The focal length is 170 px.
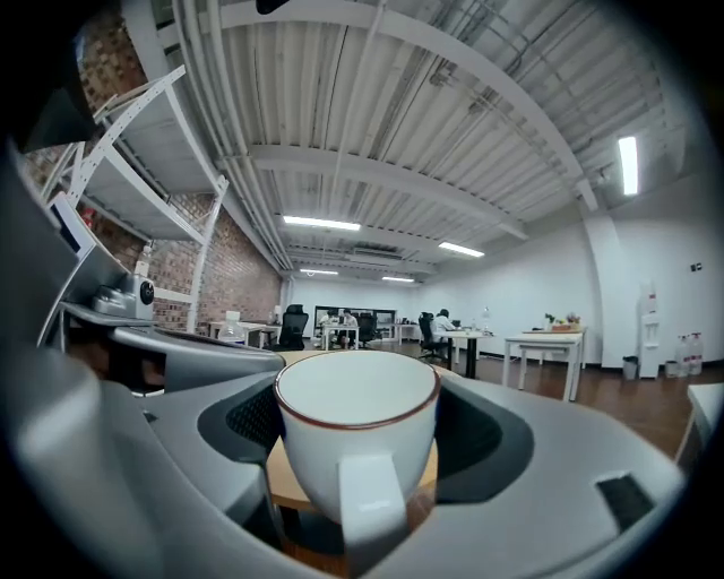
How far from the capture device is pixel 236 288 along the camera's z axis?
253.5cm

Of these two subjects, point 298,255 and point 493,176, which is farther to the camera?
point 298,255

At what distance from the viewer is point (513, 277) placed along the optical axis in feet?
9.69

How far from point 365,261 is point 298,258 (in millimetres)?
1886

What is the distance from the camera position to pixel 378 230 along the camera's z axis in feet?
11.47

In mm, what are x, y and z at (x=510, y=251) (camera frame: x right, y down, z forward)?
(3314, -798, 3022)

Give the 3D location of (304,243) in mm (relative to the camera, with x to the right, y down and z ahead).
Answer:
(-1481, -1154, 4277)

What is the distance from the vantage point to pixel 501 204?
2.25 meters

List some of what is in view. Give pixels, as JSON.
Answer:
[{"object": "white cup", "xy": [355, 435]}]

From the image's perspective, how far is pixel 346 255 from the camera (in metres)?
4.36

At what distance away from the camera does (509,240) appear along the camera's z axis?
118.72 inches

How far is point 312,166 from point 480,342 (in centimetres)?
477.3

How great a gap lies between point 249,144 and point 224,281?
188.0cm

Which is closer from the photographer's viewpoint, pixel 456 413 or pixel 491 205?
pixel 456 413

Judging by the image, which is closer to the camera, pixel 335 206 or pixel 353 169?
pixel 353 169

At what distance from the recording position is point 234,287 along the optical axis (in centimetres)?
244.8

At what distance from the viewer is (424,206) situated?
2679 mm

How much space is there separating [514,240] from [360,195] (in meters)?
3.41
